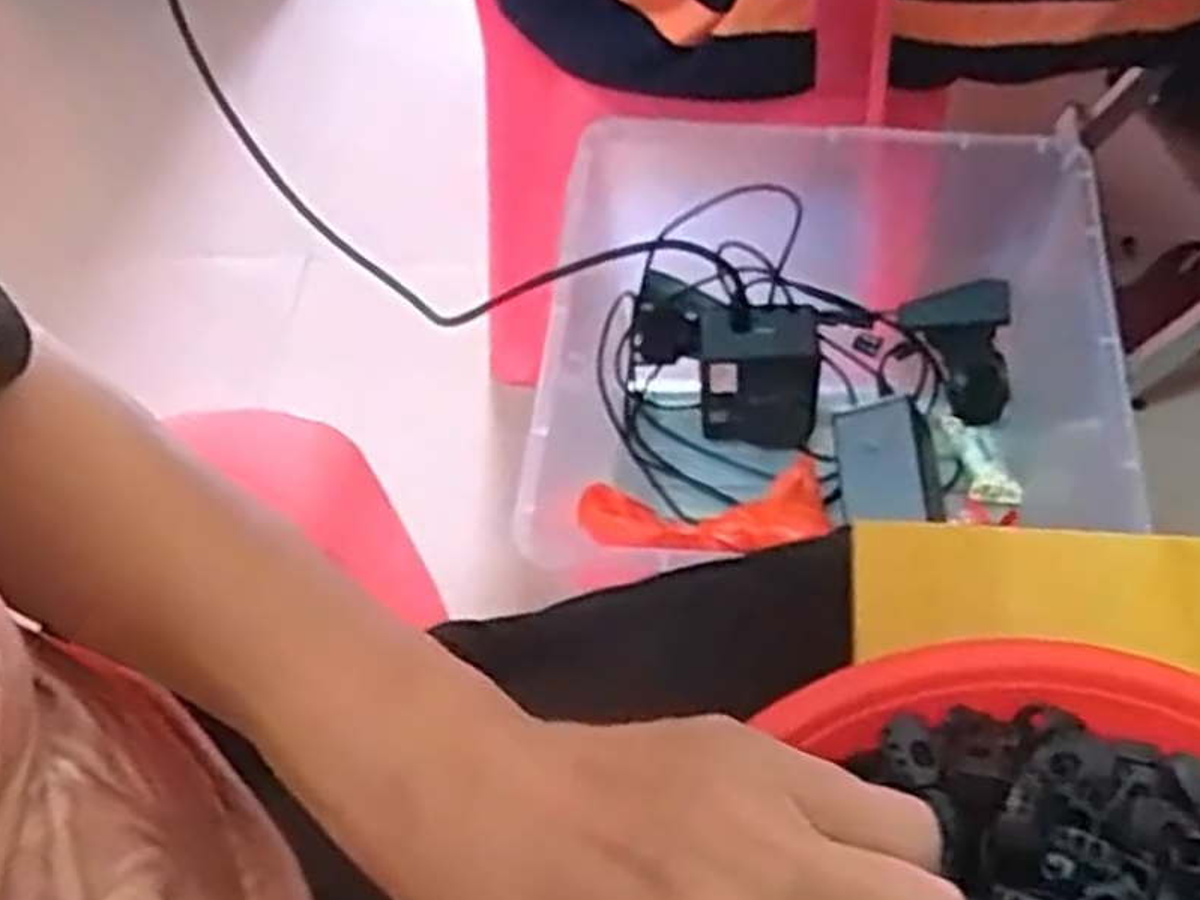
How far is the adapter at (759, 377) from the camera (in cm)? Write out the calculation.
Endpoints: (765, 305), (765, 450)
Actual size ≈ 9.0 cm
Apparent size = 450 - 305 = 145 px
Focal length ≈ 1170 px
Distance = focal length · actual size / apparent size = 1170 · 9.0 / 145 = 72.6 cm
